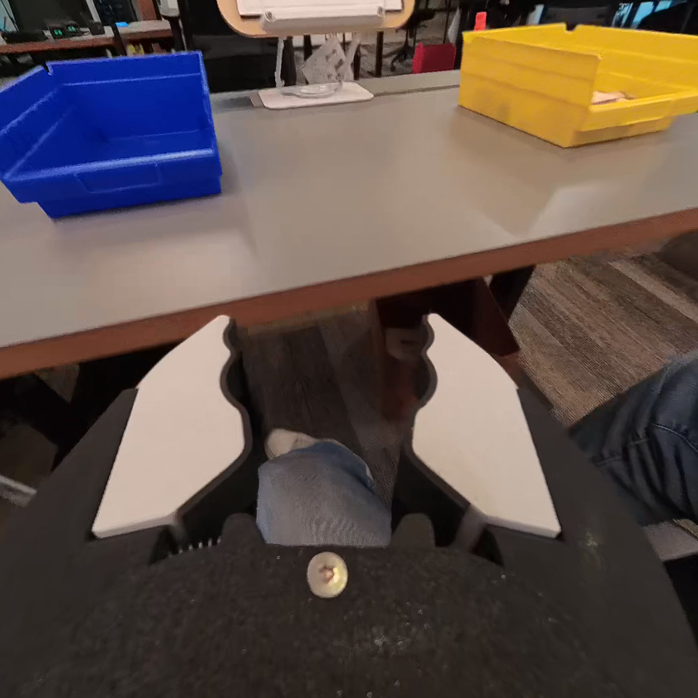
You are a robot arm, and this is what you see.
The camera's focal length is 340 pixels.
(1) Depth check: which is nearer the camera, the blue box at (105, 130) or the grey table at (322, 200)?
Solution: The grey table.
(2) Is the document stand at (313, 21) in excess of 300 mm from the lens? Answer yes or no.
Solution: Yes.
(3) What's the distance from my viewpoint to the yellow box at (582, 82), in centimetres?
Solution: 41.9 cm.
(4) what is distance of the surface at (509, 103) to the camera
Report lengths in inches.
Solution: 20.8 in.
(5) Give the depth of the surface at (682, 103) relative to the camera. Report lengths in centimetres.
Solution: 46.8 cm.
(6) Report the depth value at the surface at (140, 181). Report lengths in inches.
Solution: 13.3 in.
